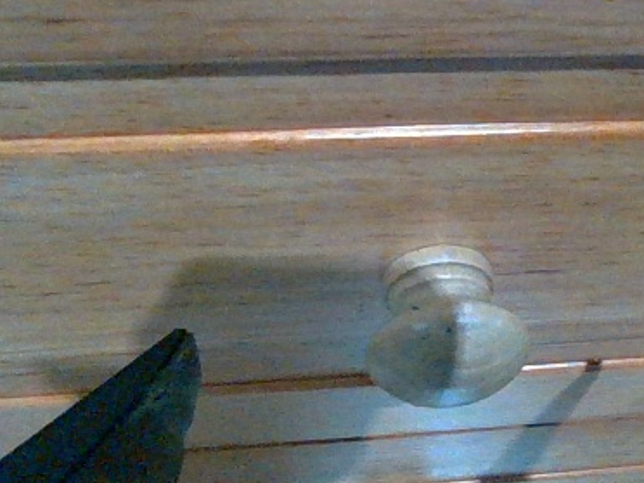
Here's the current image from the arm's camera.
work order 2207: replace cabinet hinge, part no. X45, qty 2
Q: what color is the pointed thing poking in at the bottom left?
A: dark, nearly black with a greenish tint
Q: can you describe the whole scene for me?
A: it's a close-up of a wooden surface with horizontal grain and grooves, probably the front of a drawer. a rounded knob sticks out right of center, and a dark pointed gripper finger comes in from the lower left. there are soft shadows on the wood, and the picture is a bit grainy.
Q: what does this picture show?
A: a rounded knob on a wooden drawer-like front, with a dark gripper tip nearby.
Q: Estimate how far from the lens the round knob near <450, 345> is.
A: About 9.3 cm
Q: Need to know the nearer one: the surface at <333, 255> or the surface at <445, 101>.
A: The surface at <445, 101>
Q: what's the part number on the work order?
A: X45
